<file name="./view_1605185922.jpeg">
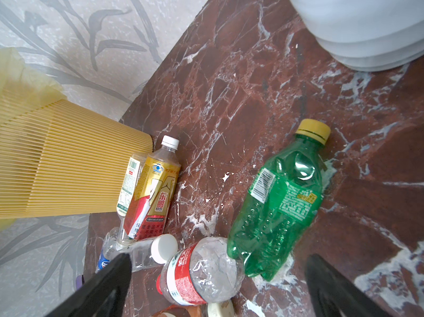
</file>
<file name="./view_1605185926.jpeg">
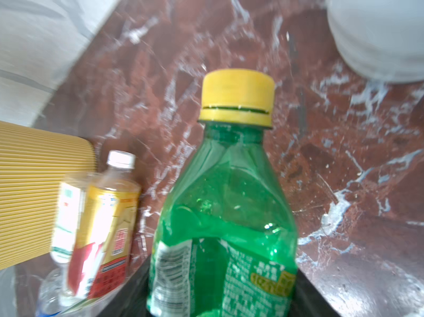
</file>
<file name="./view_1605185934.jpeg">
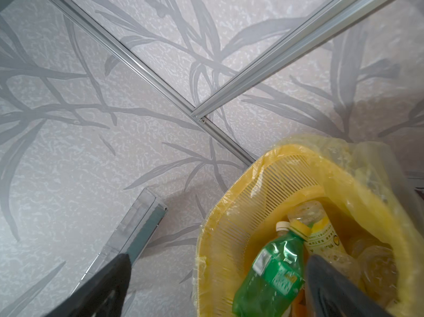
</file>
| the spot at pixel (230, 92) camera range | 17 inches |
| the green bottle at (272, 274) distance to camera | 9 inches |
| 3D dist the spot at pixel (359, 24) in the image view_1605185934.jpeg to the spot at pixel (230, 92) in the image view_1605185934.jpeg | 10 inches |
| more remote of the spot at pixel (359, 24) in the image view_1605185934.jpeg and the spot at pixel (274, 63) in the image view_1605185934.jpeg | the spot at pixel (274, 63) in the image view_1605185934.jpeg |
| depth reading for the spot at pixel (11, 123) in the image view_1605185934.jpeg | 19 inches |
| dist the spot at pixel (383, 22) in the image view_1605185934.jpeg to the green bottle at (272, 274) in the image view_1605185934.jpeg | 13 inches |
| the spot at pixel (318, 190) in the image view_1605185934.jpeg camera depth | 12 inches |
